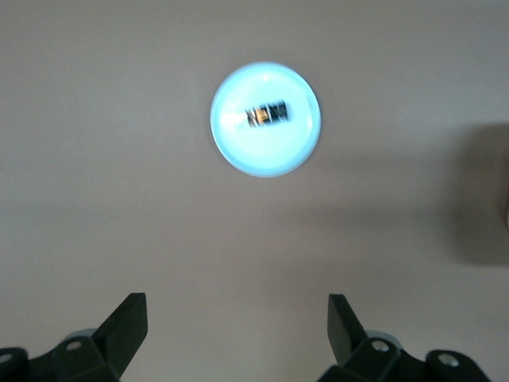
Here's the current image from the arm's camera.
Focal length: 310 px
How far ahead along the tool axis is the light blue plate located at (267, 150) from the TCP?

About 39.5 cm.

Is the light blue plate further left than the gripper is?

no

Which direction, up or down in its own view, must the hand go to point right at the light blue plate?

The gripper should go up.

